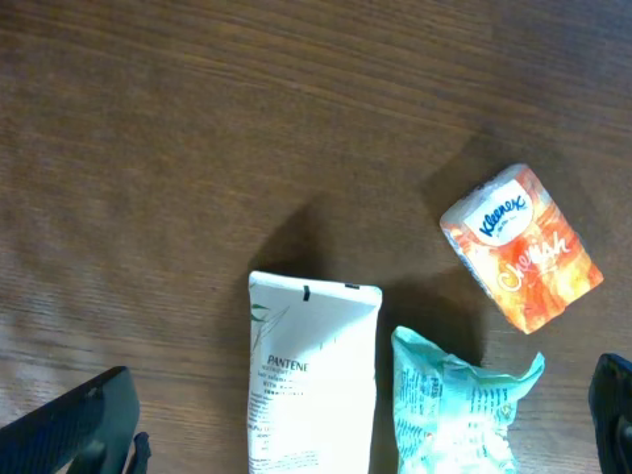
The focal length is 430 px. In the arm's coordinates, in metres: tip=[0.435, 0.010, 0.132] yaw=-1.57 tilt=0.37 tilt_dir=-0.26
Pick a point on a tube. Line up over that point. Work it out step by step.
Tube: pixel (314, 316)
Going straight down, the gripper lands at: (328, 285)
Error right in the picture ≈ -0.007 m
Error up in the picture ≈ -0.014 m
Picture right, in the arm's axes = (cos(yaw), sin(yaw)) = (cos(-1.57), sin(-1.57)) = (0.001, -1.000)
Picture up, in the arm's axes = (-sin(yaw), cos(yaw)) = (1.000, 0.001)
Move = error right · picture right + error up · picture up = -0.007 · (0.001, -1.000) + (-0.014) · (1.000, 0.001) = (-0.014, 0.007) m
New position = tip + move = (0.435, 0.010) + (-0.014, 0.007) = (0.421, 0.017) m
Distance to move = √((-0.014)² + 0.007²) = 0.016 m
Lined up before the move (within 0.02 m)? 0.016 < 0.02, so yes
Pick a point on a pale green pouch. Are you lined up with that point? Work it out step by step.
Pale green pouch: pixel (456, 399)
Going straight down, the gripper lands at: (328, 285)
Error right in the picture ≈ 0.060 m
Error up in the picture ≈ -0.053 m
Picture right, in the arm's axes = (cos(yaw), sin(yaw)) = (cos(-1.57), sin(-1.57)) = (0.001, -1.000)
Picture up, in the arm's axes = (-sin(yaw), cos(yaw)) = (1.000, 0.001)
Move = error right · picture right + error up · picture up = 0.060 · (0.001, -1.000) + (-0.053) · (1.000, 0.001) = (-0.053, -0.060) m
New position = tip + move = (0.435, 0.010) + (-0.053, -0.060) = (0.382, -0.050) m
Distance to move = √((-0.053)² + (-0.060)²) = 0.080 m
Lined up (within 0.02 m)? 0.080 ≥ 0.02, so no
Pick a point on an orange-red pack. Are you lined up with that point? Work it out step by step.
Orange-red pack: pixel (512, 237)
Going straight down, the gripper lands at: (328, 285)
Error right in the picture ≈ 0.093 m
Error up in the picture ≈ 0.023 m
Picture right, in the arm's axes = (cos(yaw), sin(yaw)) = (cos(-1.57), sin(-1.57)) = (0.001, -1.000)
Picture up, in the arm's axes = (-sin(yaw), cos(yaw)) = (1.000, 0.001)
Move = error right · picture right + error up · picture up = 0.093 · (0.001, -1.000) + 0.023 · (1.000, 0.001) = (0.023, -0.093) m
New position = tip + move = (0.435, 0.010) + (0.023, -0.093) = (0.458, -0.083) m
Distance to move = √(0.023² + (-0.093)²) = 0.096 m
Lined up (within 0.02 m)? 0.096 ≥ 0.02, so no
